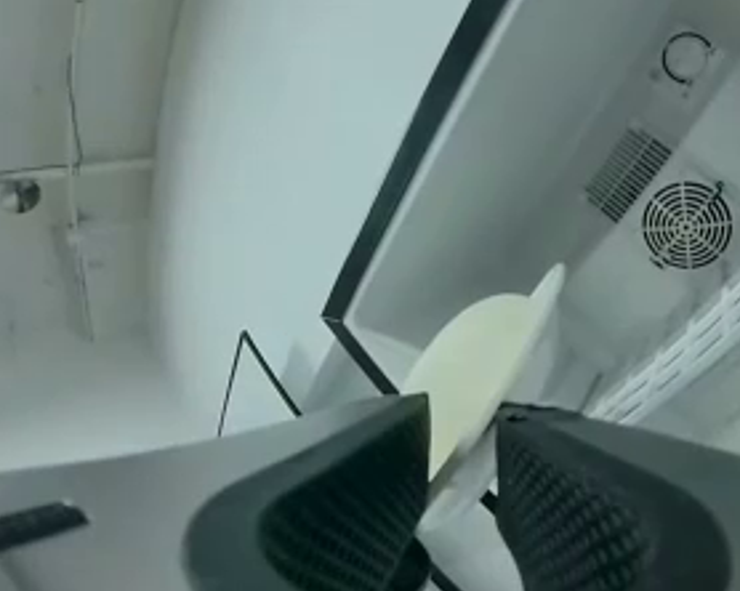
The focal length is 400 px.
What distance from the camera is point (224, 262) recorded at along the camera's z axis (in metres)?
1.649

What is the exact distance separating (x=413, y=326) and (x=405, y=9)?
705 mm

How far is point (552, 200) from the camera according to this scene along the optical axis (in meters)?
0.365

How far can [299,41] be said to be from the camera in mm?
962

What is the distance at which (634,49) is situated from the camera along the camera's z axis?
0.241 metres

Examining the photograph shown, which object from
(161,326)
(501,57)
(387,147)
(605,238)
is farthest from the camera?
(161,326)

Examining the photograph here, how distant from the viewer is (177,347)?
2.599m

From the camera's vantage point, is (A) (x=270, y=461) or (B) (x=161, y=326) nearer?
(A) (x=270, y=461)

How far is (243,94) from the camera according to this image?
1238mm

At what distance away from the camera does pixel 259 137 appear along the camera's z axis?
1218 mm

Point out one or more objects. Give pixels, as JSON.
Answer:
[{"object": "plate", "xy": [475, 360]}]

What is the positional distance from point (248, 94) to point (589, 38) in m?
1.248

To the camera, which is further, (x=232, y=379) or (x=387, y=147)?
(x=232, y=379)

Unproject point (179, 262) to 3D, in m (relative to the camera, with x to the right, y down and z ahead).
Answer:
(-1.005, -0.146, 2.112)

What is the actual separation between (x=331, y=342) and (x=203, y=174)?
0.939 m

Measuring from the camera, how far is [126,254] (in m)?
2.598

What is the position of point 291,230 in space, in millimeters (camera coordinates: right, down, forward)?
(-237, -189, 1208)

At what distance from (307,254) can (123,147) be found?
5.032 ft
